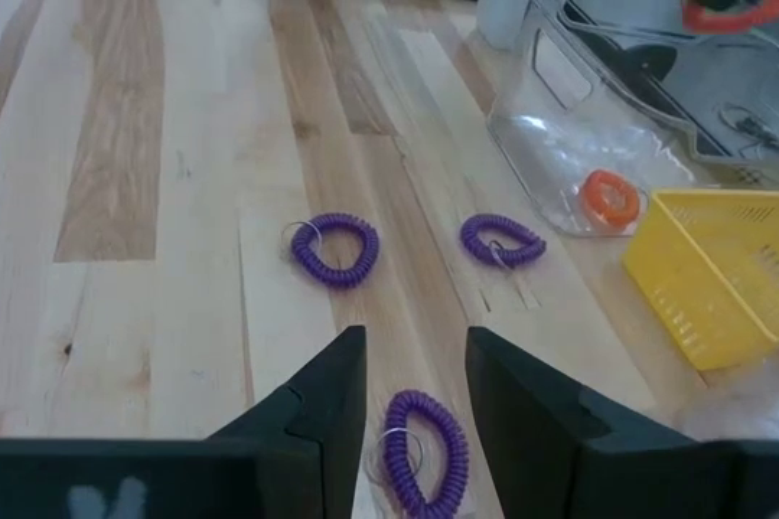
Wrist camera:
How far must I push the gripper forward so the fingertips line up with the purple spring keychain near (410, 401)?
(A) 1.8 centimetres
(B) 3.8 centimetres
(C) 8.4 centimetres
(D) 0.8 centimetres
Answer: (C)
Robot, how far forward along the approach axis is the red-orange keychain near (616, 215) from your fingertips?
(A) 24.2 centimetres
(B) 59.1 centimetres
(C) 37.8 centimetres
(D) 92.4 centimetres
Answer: (A)
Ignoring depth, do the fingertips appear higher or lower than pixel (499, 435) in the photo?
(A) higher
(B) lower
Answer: (A)
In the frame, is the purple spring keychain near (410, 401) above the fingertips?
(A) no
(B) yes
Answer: (A)
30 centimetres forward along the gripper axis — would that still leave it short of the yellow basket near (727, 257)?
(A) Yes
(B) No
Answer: (B)
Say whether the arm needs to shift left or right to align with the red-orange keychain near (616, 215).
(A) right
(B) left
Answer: (A)
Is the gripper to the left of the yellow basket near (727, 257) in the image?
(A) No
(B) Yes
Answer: (B)
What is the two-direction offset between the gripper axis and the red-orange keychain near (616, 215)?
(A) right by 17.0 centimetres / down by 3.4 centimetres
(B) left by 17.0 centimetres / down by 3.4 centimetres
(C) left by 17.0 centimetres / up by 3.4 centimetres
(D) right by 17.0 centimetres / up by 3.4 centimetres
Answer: (A)
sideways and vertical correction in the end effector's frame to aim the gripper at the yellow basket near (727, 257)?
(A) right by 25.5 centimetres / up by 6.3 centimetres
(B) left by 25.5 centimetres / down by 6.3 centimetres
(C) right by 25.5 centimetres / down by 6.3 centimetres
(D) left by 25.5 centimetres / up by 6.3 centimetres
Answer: (C)
